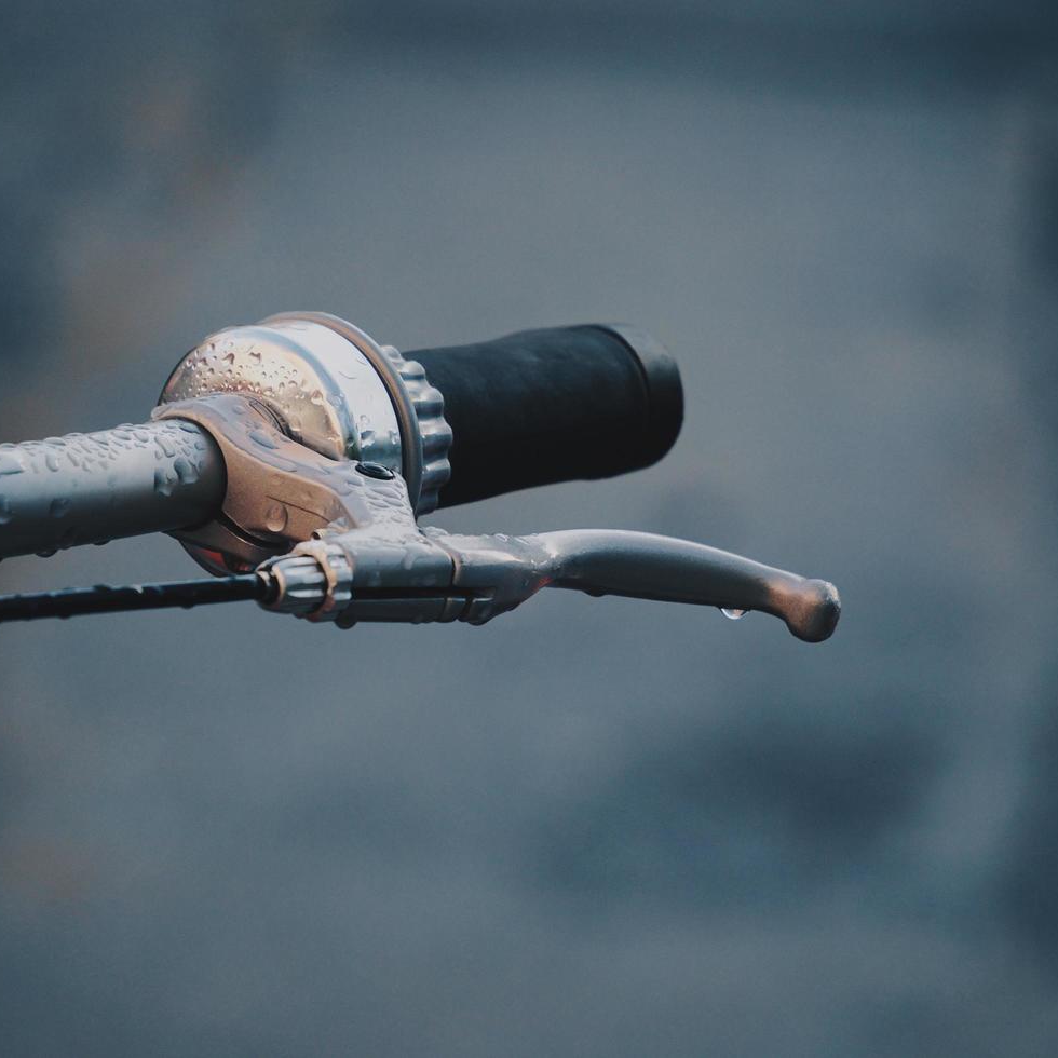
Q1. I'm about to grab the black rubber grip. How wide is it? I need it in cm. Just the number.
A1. 3.2

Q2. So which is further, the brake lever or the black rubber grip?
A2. black rubber grip

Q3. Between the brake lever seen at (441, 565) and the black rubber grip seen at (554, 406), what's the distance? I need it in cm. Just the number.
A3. 10.6

